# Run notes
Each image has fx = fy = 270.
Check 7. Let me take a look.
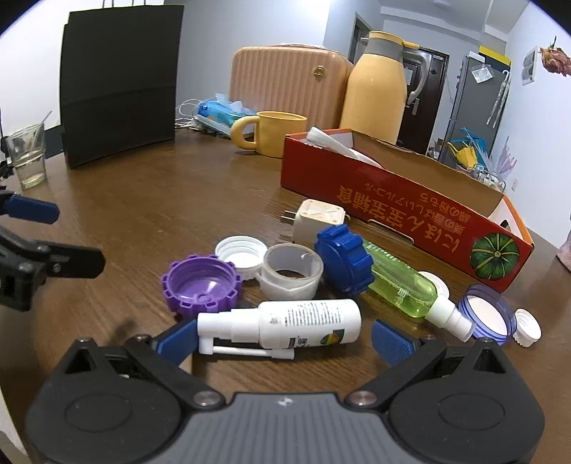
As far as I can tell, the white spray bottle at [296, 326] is 5.1 inches from the camera.
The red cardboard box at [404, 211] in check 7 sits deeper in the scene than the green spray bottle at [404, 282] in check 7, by 3.2 inches.
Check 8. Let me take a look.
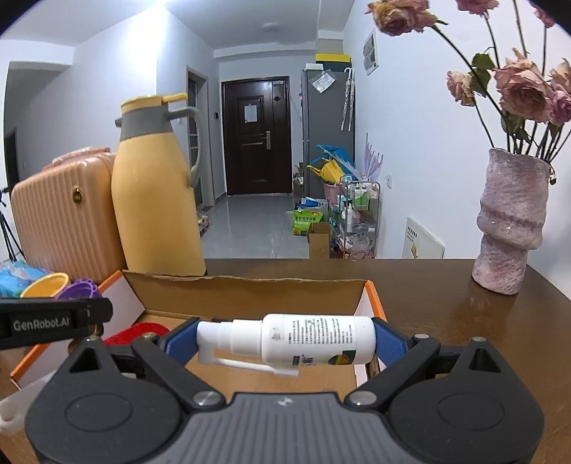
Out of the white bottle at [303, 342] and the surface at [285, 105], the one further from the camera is the surface at [285, 105].
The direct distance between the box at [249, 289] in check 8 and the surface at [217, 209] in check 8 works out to 147.8 inches.
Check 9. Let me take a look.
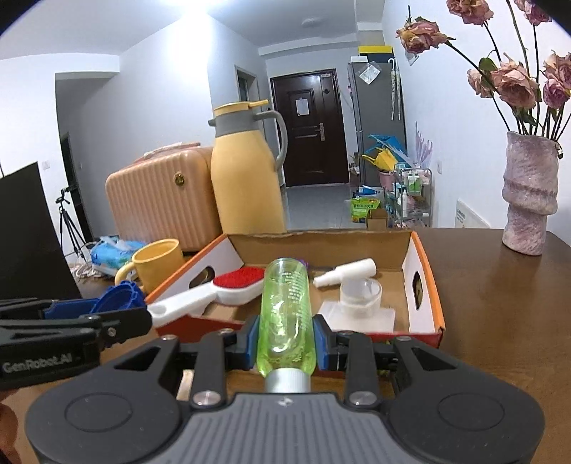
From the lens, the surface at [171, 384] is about 2.8 inches away.
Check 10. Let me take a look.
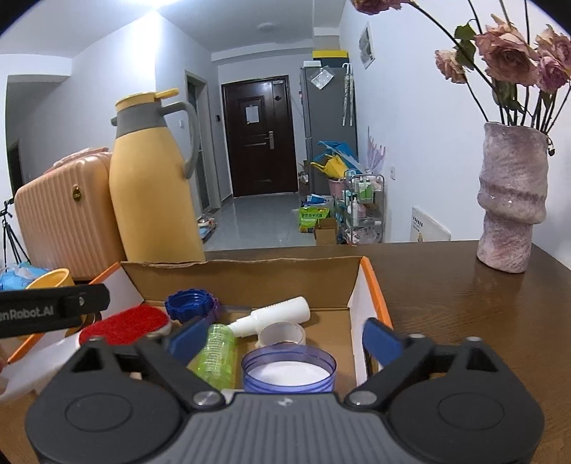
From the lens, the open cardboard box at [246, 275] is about 11.9 inches away.
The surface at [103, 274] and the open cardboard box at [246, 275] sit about 7.6 inches from each other.
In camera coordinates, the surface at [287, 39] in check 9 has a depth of 127.6 inches.
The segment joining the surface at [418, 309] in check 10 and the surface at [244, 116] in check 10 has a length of 177.1 inches.
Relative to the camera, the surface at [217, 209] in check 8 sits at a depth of 151.4 inches.
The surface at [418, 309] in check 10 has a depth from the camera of 11.5 inches.
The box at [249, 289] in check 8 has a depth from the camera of 12.0 inches.
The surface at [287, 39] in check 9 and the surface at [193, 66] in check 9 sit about 82.7 inches from each other.
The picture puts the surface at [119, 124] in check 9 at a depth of 104.5 inches.
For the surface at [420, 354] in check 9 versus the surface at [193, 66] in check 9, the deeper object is the surface at [193, 66] in check 9.
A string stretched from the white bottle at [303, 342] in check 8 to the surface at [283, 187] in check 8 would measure 175.3 inches.
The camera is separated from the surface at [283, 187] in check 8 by 173.1 inches.
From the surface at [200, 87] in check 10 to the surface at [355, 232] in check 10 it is 128.8 inches.
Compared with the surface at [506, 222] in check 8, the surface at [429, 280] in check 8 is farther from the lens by 4.1 inches.
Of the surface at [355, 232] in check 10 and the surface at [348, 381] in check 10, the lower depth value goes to the surface at [348, 381] in check 10.
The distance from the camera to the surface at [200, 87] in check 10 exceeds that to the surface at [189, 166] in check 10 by 113.5 inches.
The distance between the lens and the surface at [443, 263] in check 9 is 16.1 inches.
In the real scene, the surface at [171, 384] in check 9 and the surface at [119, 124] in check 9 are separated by 150.1 inches, point to point.
